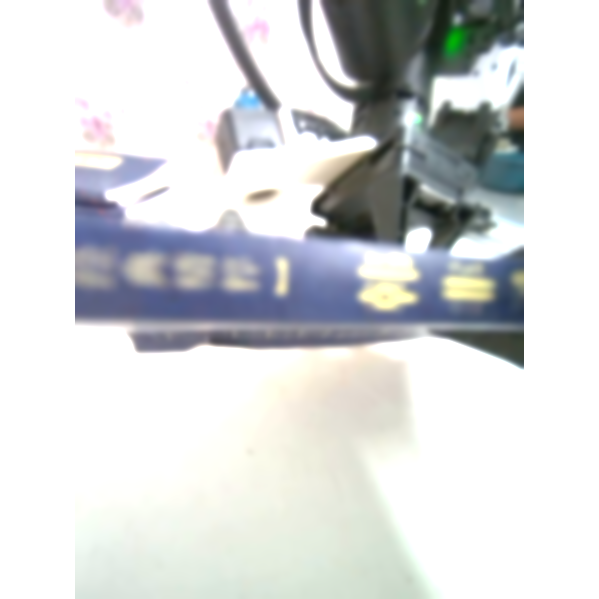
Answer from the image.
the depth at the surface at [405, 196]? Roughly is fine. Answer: 16 centimetres
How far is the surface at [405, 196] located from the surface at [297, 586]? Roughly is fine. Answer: 19 centimetres
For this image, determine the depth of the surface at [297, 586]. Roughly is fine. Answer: 9 centimetres
